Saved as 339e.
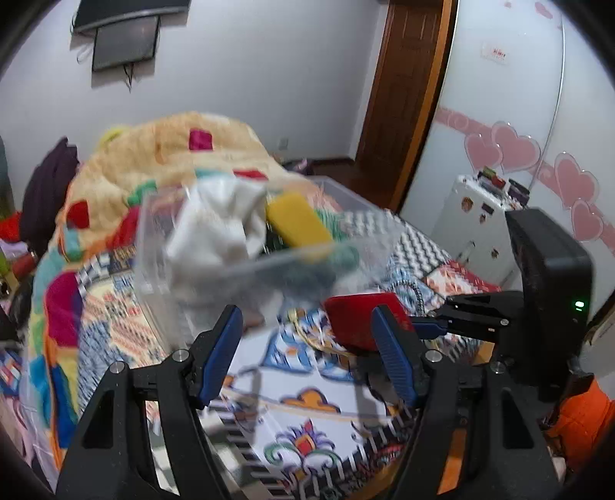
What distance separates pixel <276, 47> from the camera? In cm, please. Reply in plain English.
The z-distance from the camera to pixel <276, 47> is 121.8 cm.
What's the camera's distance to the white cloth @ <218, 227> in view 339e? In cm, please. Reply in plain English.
The image puts the white cloth @ <218, 227> in view 339e at a depth of 14.3 cm.
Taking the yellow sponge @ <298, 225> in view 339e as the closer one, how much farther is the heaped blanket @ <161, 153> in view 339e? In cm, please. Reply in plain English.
The distance from the camera to the heaped blanket @ <161, 153> in view 339e minus the distance to the yellow sponge @ <298, 225> in view 339e comes out to 37.9 cm.
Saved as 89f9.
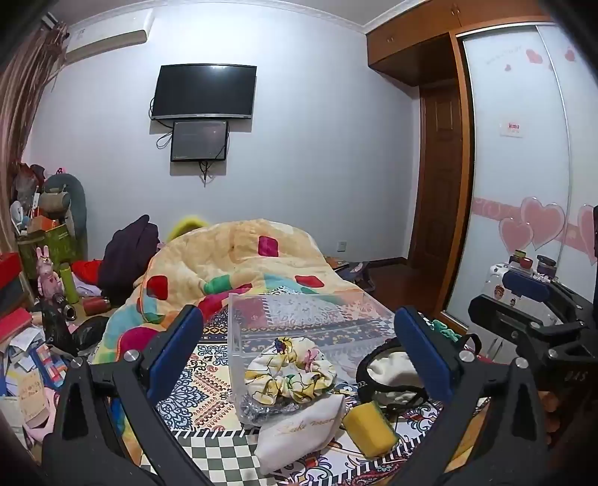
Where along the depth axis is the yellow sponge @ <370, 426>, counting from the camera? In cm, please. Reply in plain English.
The camera sees the yellow sponge @ <370, 426> at a depth of 16.4 cm.
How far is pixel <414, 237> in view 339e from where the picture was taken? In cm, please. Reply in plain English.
From where the picture was taken, pixel <414, 237> in view 339e is about 40.7 cm away.
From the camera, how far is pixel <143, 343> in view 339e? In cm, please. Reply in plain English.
The distance from the camera to pixel <143, 343> in view 339e is 15.5 cm.
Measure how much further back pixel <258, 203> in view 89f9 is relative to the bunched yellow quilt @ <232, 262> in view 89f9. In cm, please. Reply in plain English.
Seen from the camera, pixel <258, 203> in view 89f9 lies further off than the bunched yellow quilt @ <232, 262> in view 89f9 by about 89.0 cm.
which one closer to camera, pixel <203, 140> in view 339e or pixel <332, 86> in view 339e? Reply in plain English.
Comparing how far pixel <203, 140> in view 339e and pixel <332, 86> in view 339e are from the camera, the nearer is pixel <203, 140> in view 339e.
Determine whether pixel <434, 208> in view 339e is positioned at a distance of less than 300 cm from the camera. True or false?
true
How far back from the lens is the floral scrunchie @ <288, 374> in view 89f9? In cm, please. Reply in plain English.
Looking through the camera, the floral scrunchie @ <288, 374> in view 89f9 is about 19.8 cm away.
